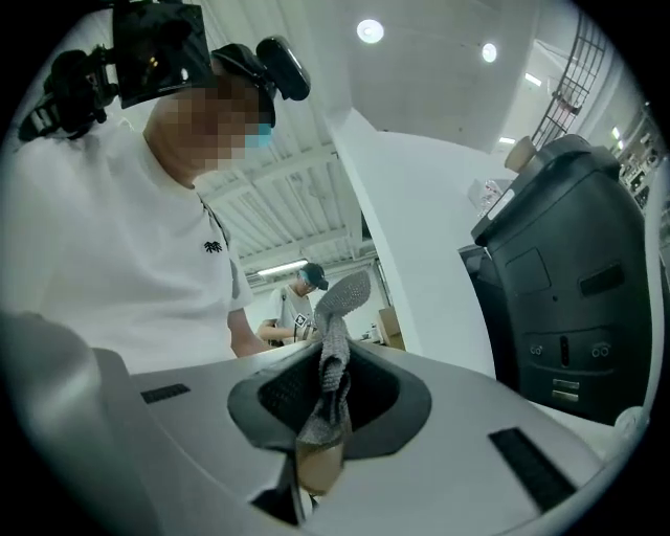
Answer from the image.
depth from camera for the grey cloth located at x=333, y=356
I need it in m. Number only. 0.08
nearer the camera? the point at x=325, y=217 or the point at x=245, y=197 point at x=245, y=197
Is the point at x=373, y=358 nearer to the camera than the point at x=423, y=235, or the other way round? point at x=373, y=358
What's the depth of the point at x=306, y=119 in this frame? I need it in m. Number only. 1.19
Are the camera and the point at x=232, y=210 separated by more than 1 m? yes
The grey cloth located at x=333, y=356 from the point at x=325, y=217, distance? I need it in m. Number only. 2.72
